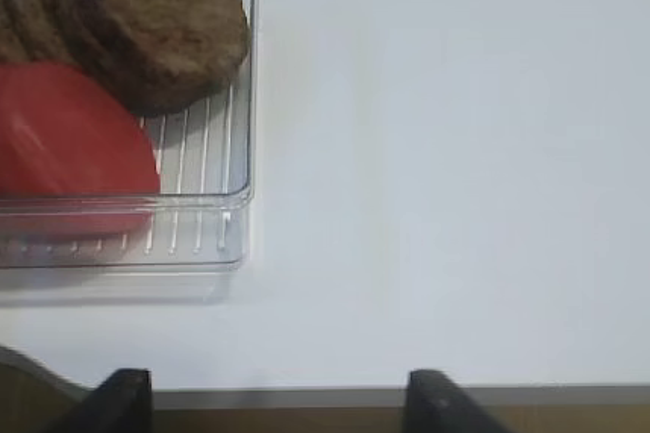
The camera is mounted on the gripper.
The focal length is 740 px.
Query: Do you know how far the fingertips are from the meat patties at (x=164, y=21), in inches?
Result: 11.1 in.
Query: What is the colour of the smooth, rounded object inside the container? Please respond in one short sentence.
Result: The smooth, rounded object is red.
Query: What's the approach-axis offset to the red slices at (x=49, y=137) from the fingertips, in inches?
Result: 7.6 in.
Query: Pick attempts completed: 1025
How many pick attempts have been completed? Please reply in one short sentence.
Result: A total of 1025 pick attempts have been completed.
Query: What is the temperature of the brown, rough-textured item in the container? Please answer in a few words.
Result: Cannot be determined from the photo.
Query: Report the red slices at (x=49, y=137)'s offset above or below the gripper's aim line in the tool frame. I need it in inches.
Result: 0.4 in up.
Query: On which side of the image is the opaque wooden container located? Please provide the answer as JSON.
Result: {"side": "left", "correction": "The container is not opaque wood; it appears to be transparent plastic."}
